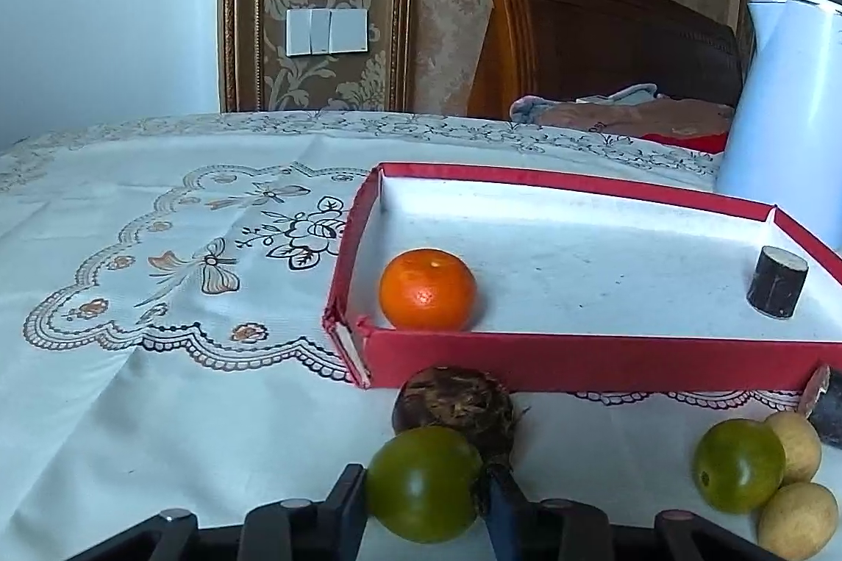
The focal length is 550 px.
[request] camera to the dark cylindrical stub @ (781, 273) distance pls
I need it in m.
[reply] 0.274m
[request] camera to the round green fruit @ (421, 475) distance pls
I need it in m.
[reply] 0.138m
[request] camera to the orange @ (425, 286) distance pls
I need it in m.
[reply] 0.231m
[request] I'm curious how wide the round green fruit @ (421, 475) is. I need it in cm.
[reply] 2.8cm
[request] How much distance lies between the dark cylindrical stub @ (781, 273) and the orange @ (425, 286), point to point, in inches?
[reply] 8.5in
